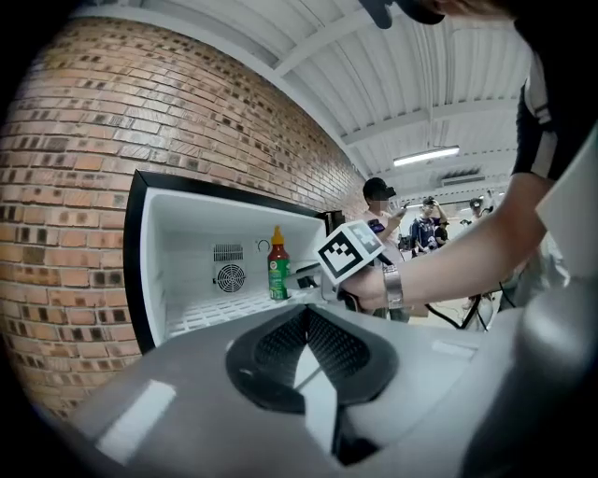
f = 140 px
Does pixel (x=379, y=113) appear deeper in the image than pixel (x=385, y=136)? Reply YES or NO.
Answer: NO
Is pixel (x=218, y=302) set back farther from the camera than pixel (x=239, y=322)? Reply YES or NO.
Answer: YES
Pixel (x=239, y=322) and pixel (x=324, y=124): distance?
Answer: 1.98 m
